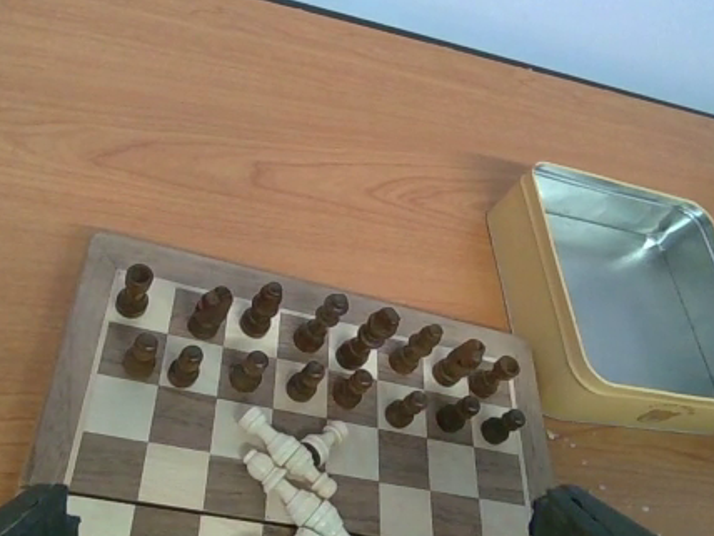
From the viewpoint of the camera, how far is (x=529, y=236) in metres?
0.480

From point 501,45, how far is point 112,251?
0.494 m

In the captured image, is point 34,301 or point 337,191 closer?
point 34,301

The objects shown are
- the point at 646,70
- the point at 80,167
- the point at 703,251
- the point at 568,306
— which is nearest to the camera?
the point at 80,167

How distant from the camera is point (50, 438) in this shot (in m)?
0.284

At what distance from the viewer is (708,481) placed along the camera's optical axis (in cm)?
48.1

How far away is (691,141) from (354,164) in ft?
1.429

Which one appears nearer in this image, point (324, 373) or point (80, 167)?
point (324, 373)

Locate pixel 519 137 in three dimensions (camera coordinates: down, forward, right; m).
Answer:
(-0.118, 0.612, 0.146)

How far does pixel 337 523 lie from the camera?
0.306 metres

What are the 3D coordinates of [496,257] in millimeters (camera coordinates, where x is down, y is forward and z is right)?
(-7, 512, 105)

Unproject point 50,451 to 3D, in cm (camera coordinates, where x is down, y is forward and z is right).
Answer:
(8.3, 28.1, -13.9)

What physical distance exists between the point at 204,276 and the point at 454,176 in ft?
0.843

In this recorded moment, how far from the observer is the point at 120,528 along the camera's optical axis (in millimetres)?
276

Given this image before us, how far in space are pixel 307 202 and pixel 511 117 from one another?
256 millimetres

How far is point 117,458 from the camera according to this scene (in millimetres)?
292

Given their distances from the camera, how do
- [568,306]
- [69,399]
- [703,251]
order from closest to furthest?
[69,399], [568,306], [703,251]

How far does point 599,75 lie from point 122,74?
0.528 m

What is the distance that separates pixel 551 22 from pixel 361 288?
0.397 m

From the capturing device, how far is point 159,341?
0.333m

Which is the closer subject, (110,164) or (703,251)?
(110,164)

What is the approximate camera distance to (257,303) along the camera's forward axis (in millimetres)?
337

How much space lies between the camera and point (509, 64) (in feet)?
2.303
